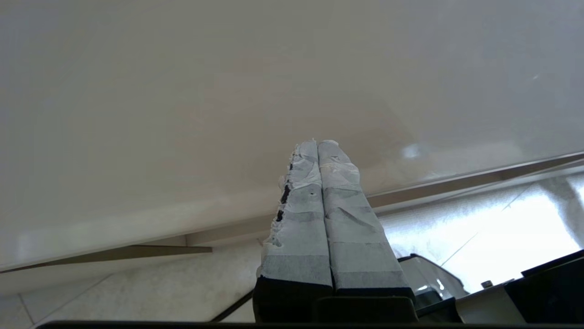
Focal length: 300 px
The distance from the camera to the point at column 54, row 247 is 17.4 centimeters.
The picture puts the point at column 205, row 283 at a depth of 88.3 centimeters.
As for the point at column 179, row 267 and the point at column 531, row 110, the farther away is the point at column 179, row 267.
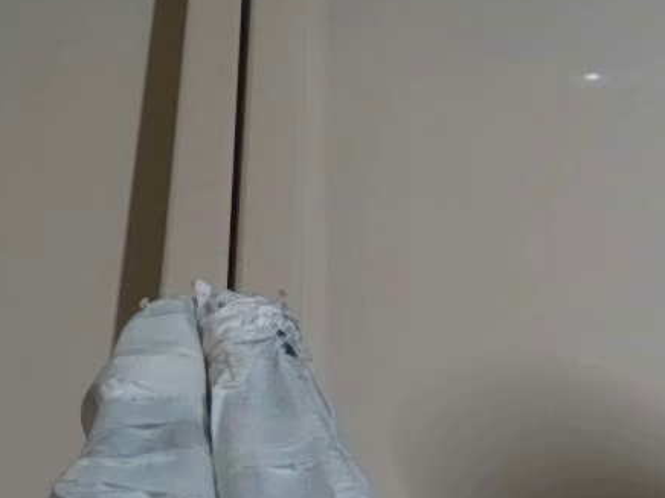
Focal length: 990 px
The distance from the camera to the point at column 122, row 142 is 27.4 centimeters.
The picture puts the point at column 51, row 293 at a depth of 23.9 centimeters.
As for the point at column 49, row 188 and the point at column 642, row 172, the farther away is the point at column 642, row 172.
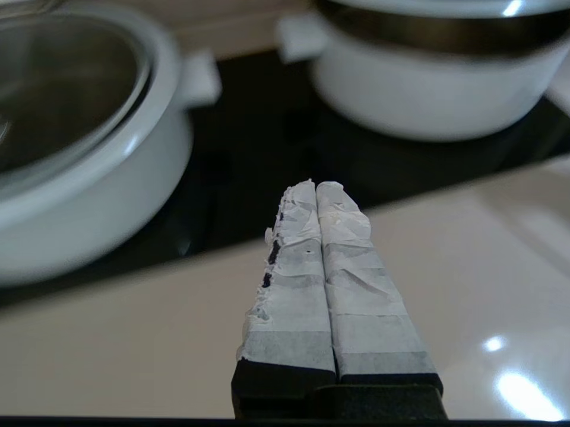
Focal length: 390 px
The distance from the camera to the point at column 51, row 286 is 38.0 centimeters.
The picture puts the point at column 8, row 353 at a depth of 34.0 centimeters.
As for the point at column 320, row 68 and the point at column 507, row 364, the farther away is the point at column 320, row 68.
